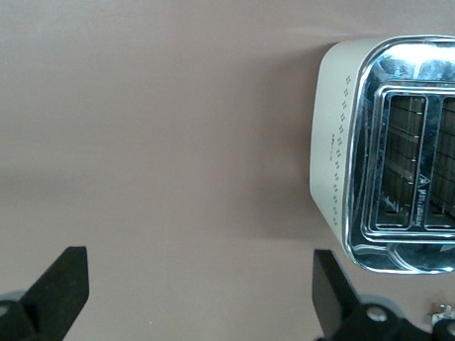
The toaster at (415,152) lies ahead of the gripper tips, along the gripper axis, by 217mm.
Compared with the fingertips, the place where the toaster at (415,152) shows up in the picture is higher.
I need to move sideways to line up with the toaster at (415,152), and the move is 199mm right.
